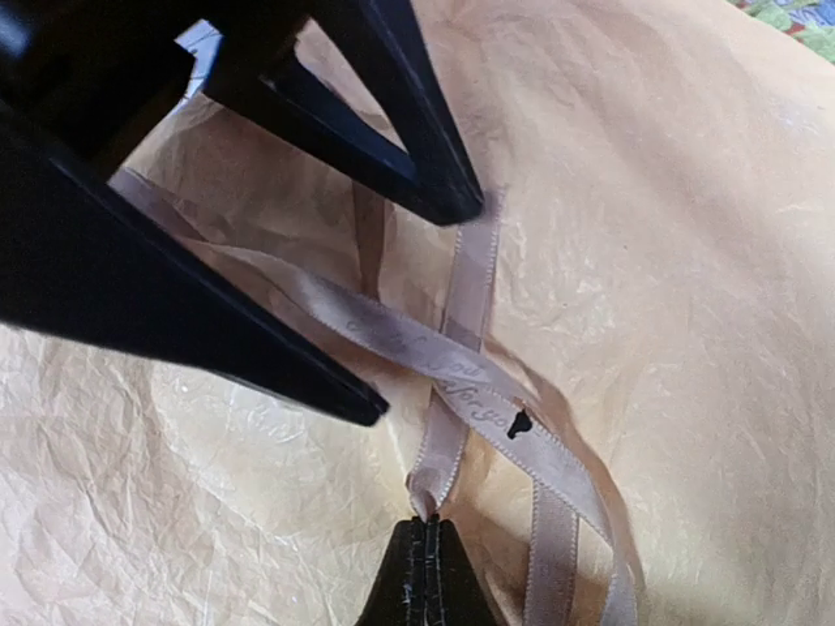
left/right distance from the fingertips to the paper @ (656, 136)
7.3 cm to the right.
How much must you move, and which ways, to put your fingers on the tan ribbon @ (476, 390)?
1.2 cm to the right, then 2.9 cm up, then 1.9 cm forward.
Which vertical way does the arm shift, in its camera's picture, to aim straight at the paper @ (656, 136)?
Up.
How far in front of the tool tip does the paper @ (656, 136) sit along the approach axis, ignoring sideways offset?
About 6.7 cm.
